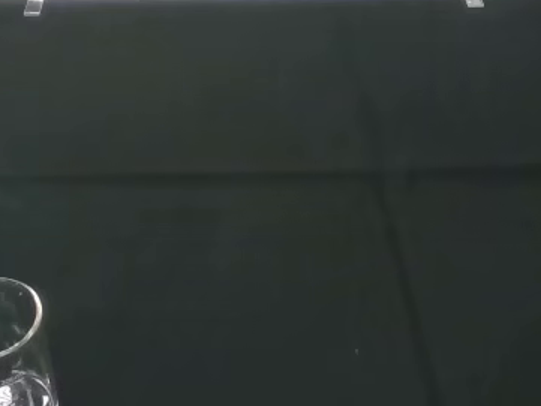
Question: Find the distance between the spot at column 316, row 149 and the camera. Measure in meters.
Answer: The camera is 0.847 m from the spot at column 316, row 149.

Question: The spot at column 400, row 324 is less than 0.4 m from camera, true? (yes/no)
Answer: No.

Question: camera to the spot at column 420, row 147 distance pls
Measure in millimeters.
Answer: 855 mm.

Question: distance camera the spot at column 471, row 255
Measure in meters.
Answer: 0.743 m, roughly.

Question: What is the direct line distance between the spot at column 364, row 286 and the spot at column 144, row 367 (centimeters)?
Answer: 18.4 cm

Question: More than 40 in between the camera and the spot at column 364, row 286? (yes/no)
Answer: No.

